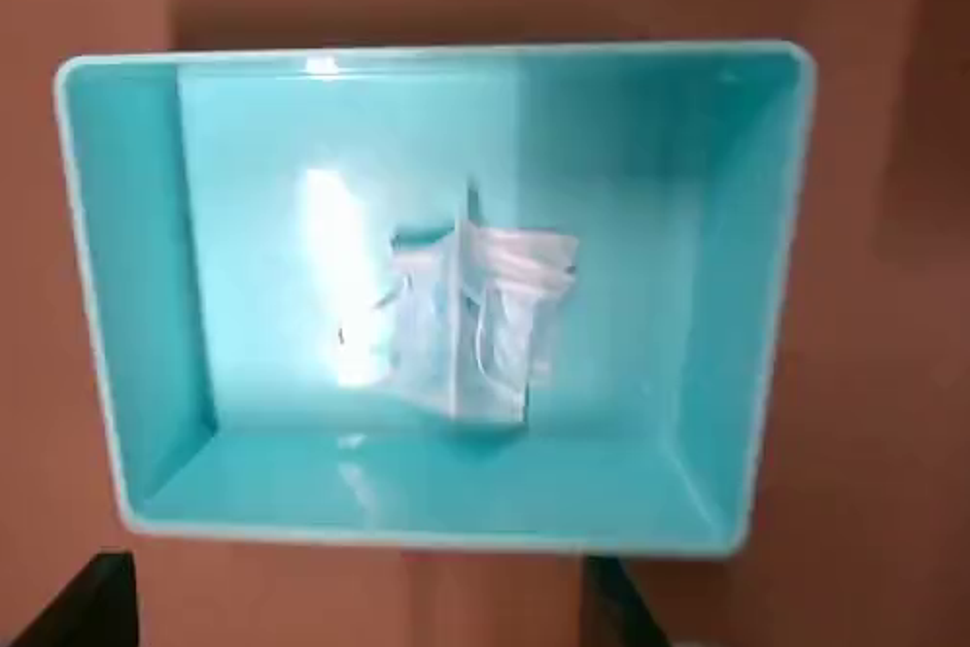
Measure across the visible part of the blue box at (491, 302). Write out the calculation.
Actual size: about 32.8 cm
Edge pixels: (86, 309), (781, 298)
Size in pixels = sqrt((781 - 86)^2 + (309 - 298)^2) = 695 px
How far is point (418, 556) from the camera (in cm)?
50.9
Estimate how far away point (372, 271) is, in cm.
45.0
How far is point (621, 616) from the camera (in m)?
0.114
